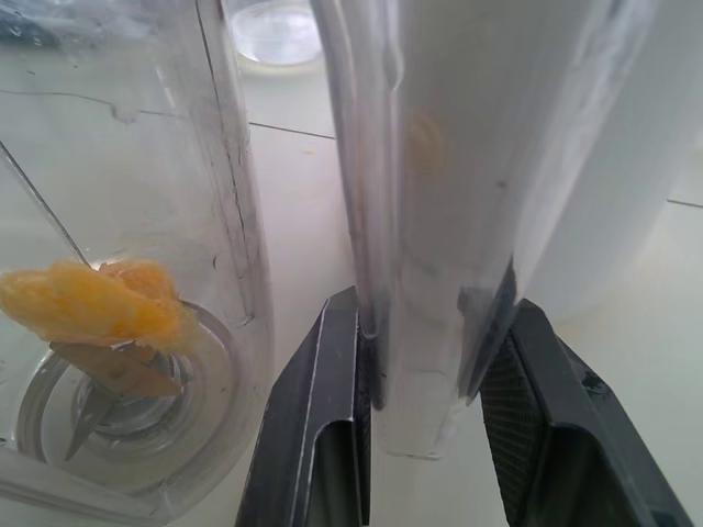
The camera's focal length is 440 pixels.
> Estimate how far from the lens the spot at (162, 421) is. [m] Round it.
About 0.13 meters
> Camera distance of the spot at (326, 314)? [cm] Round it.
About 7 centimeters
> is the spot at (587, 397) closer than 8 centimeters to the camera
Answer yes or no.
Yes
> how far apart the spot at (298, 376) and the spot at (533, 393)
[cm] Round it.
About 3 centimeters
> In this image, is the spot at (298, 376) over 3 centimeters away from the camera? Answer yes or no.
Yes
